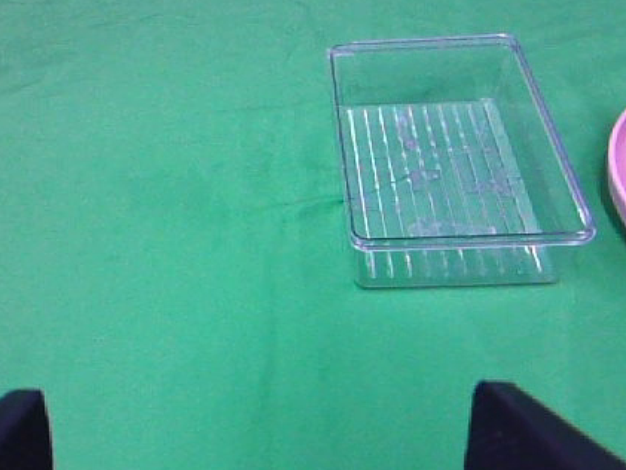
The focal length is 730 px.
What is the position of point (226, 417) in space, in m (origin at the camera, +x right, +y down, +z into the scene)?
(-0.046, 0.097, 0.388)

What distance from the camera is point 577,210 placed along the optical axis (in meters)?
0.43

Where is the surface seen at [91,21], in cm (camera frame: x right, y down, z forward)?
(-19.4, -18.7, 63.4)

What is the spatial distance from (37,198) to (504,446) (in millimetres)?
444

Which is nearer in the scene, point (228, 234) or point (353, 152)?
point (228, 234)

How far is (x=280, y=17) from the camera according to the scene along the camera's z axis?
639mm

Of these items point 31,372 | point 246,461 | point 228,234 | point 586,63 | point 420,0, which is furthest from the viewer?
point 420,0

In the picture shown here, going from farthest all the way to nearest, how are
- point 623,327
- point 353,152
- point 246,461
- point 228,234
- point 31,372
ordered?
1. point 353,152
2. point 228,234
3. point 623,327
4. point 31,372
5. point 246,461

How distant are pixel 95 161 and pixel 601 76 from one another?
0.39 meters

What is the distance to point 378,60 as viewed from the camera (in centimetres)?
53.5

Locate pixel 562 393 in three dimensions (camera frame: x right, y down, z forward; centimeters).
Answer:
(13.2, 8.4, 40.3)

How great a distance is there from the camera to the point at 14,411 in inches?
4.02

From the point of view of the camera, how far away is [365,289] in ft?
1.46

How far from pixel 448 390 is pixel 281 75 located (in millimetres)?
296

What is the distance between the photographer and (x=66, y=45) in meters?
0.61

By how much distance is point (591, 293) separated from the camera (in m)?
0.45

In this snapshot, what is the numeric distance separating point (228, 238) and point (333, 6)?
279 mm

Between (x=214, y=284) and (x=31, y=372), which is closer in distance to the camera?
(x=31, y=372)

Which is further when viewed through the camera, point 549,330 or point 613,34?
point 613,34

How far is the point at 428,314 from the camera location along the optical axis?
435 millimetres

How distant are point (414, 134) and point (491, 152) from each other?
55 millimetres

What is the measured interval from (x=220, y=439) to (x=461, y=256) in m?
0.17

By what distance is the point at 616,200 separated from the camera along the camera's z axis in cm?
46.9
